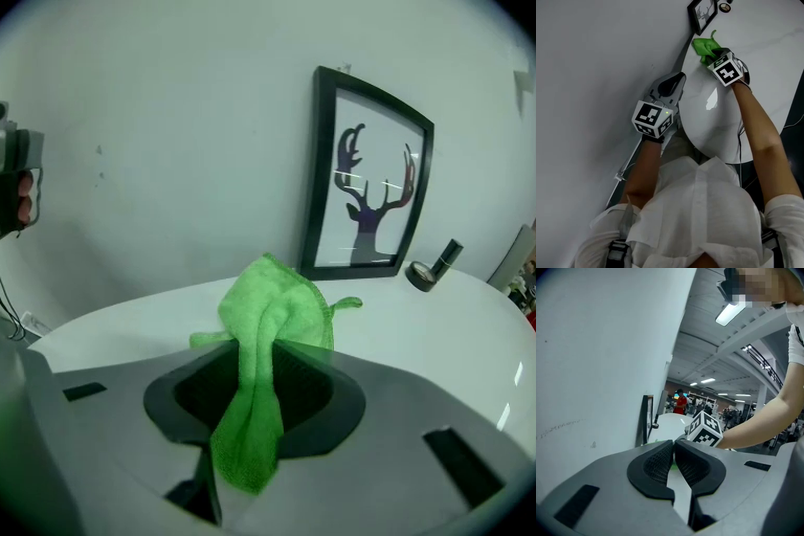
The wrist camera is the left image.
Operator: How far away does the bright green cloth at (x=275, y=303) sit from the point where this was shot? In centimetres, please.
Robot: Roughly 12.0 centimetres from the viewpoint.
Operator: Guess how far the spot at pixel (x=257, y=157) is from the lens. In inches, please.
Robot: Roughly 5.2 inches from the viewpoint.
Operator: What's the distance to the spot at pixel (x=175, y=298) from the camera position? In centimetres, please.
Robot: Estimated at 14.7 centimetres.
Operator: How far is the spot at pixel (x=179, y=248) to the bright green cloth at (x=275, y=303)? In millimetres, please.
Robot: ~139 millimetres
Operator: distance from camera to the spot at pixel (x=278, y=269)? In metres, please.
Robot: Maybe 0.136 metres.
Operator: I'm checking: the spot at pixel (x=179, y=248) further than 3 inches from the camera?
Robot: Yes.
